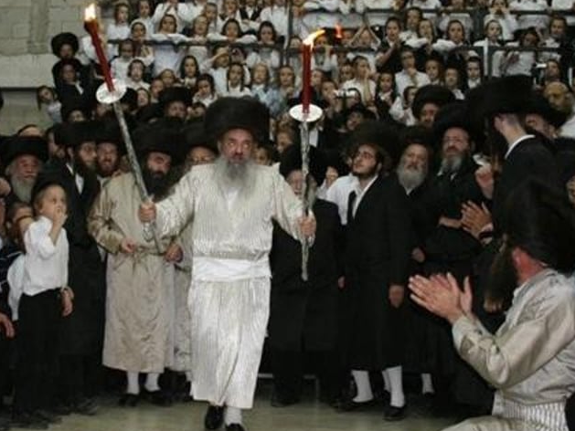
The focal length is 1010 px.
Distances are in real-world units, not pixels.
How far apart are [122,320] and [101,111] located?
3.54 metres

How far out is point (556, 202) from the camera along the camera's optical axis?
4654mm

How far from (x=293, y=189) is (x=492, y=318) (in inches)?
98.6

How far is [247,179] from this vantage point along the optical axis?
23.0ft

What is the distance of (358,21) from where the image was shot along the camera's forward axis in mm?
14493

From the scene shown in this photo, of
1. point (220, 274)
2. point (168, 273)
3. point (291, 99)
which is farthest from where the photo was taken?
point (291, 99)

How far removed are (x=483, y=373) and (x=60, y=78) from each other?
9466 millimetres

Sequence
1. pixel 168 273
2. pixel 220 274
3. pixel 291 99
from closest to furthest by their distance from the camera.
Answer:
pixel 220 274
pixel 168 273
pixel 291 99

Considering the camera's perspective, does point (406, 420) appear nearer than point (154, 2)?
Yes

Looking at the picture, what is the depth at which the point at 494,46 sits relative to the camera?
12987mm

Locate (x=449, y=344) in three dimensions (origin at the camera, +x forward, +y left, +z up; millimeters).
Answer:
(7757, -1207, -968)

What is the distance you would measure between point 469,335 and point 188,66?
29.2 ft

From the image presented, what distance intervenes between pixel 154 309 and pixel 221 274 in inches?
51.8

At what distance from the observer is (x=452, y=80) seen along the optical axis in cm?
1264

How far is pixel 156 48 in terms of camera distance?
13.6 metres

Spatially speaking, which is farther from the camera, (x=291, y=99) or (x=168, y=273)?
(x=291, y=99)

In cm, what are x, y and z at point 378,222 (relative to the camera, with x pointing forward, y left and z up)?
(811, -71, -5)

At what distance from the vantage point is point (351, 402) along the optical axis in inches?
324

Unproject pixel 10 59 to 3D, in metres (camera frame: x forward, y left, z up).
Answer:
(18.75, 5.24, 2.95)

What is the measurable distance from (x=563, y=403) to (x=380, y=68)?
895 centimetres

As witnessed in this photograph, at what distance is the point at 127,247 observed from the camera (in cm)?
774

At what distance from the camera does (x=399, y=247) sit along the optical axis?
808 cm
